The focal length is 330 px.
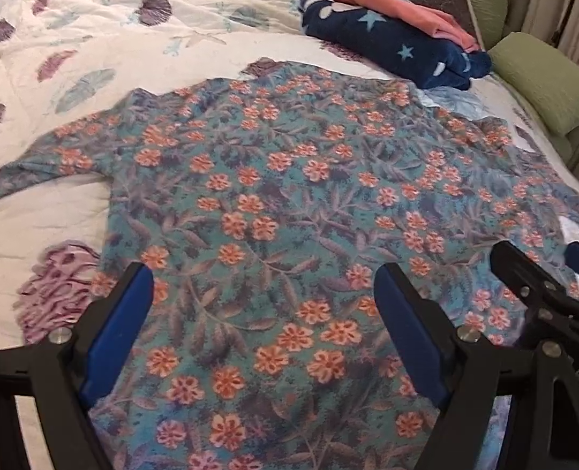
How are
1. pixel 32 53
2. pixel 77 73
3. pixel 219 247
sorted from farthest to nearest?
pixel 32 53 → pixel 77 73 → pixel 219 247

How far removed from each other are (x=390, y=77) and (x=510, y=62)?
37.26 inches

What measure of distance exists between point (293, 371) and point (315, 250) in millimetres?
86

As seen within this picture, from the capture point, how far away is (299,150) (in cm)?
28.5

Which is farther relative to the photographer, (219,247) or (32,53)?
(32,53)

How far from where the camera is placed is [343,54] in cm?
48.6

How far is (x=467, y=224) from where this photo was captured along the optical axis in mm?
263

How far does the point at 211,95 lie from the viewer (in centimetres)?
32.9

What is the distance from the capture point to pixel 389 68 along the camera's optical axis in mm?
453

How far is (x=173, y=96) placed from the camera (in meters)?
0.322

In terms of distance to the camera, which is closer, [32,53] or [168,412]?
[168,412]

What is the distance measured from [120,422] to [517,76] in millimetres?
1374

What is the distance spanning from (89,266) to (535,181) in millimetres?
464

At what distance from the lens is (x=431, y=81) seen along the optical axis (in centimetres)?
43.3

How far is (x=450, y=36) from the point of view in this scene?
15.84 inches

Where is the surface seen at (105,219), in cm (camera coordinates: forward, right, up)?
(21.7, -13.5, 0.7)

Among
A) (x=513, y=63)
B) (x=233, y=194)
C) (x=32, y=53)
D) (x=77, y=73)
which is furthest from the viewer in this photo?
(x=513, y=63)

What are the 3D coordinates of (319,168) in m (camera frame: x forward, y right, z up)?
(0.261, 0.024, 0.053)

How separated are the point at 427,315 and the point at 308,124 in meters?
0.261

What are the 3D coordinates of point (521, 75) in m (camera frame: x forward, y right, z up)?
(0.878, 0.873, 0.531)

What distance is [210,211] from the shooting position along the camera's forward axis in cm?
22.9

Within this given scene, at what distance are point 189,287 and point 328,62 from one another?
40.5cm

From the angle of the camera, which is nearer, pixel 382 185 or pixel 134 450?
pixel 134 450
